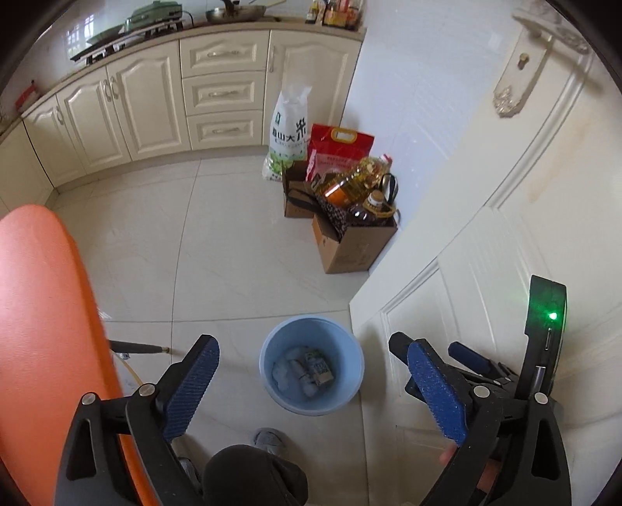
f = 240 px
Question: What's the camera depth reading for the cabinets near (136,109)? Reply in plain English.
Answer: Roughly 83.9 cm.

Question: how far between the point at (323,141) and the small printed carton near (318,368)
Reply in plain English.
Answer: My estimate is 86.1 cm.

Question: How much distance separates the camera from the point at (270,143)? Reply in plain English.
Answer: Estimated at 105.4 cm.

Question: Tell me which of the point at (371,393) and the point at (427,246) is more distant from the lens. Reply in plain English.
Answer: That would be the point at (371,393).

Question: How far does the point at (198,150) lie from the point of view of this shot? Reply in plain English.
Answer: 121.6 cm, roughly.

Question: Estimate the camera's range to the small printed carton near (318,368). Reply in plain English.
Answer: 76.6 cm, roughly.

